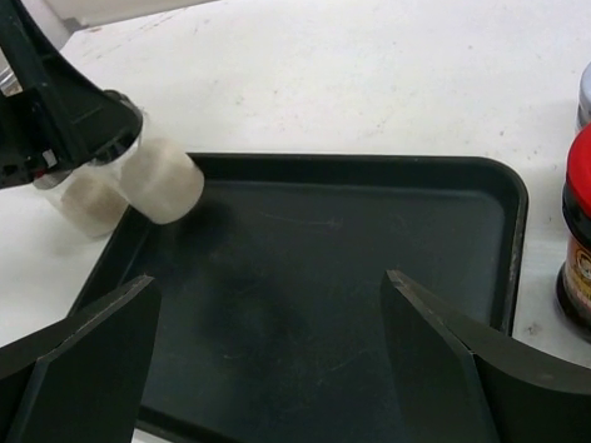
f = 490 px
Would you say the point at [5, 438] or the point at [362, 175] is farther from the camera? Answer: the point at [362, 175]
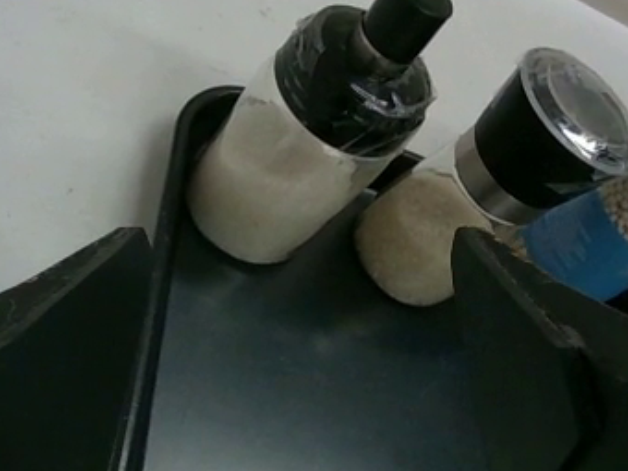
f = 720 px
Would you say the point at [263, 348] or the point at [4, 453] is farther from the camera? Answer: the point at [263, 348]
